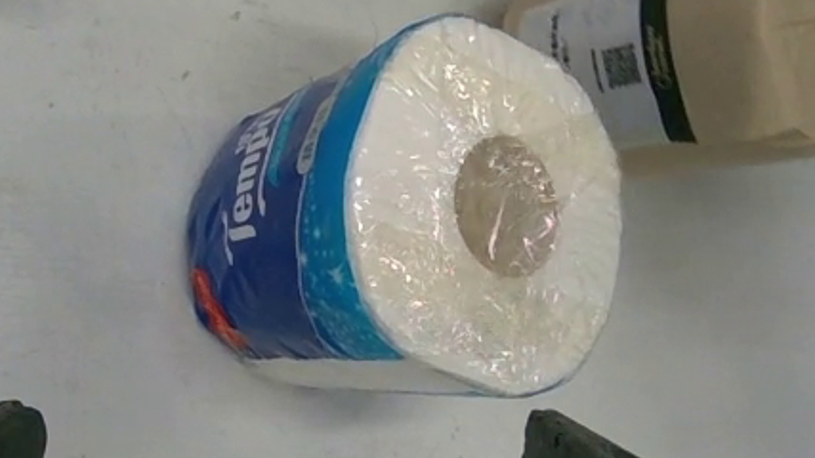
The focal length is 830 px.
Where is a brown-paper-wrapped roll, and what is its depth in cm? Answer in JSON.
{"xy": [672, 8], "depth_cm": 27.1}
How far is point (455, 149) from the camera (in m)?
0.22
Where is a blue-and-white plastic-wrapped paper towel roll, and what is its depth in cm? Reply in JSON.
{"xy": [403, 222], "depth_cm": 21.5}
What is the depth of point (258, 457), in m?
0.32
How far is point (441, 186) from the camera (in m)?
0.22
